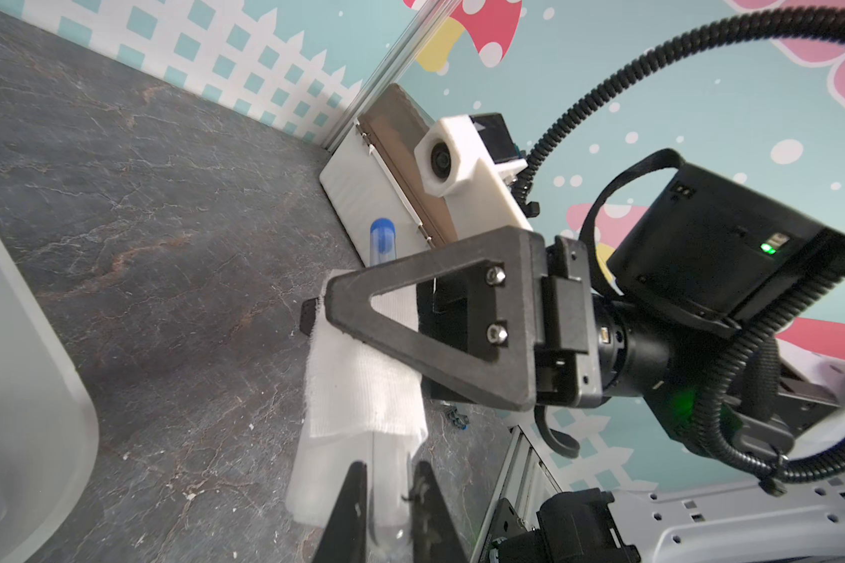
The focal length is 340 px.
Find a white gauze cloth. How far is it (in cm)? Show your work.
Position in the image: (363, 391)
Edges: (305, 411), (427, 430)
Span in pixels = sqrt((427 - 305)**2 + (430 - 411)**2) = 123 px
Physical span ~ 3.9 cm
Depth = focal length * physical span / span in pixels = 340 * 3.9 / 123 = 10.8 cm
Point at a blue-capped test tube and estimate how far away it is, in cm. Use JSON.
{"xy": [383, 228], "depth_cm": 15.4}
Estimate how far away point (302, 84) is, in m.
0.661
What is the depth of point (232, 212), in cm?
41.8
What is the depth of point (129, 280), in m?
0.277
